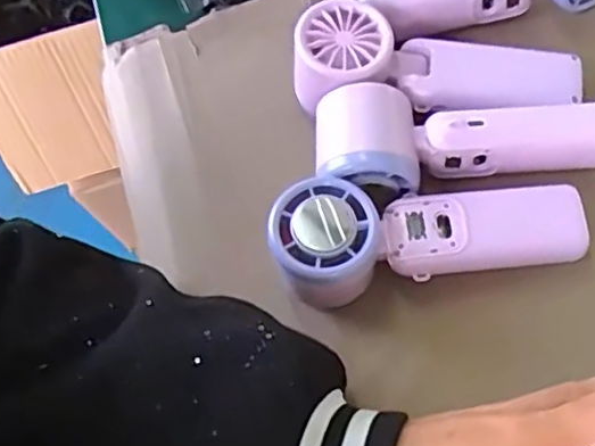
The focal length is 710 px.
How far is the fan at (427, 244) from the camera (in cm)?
37.3
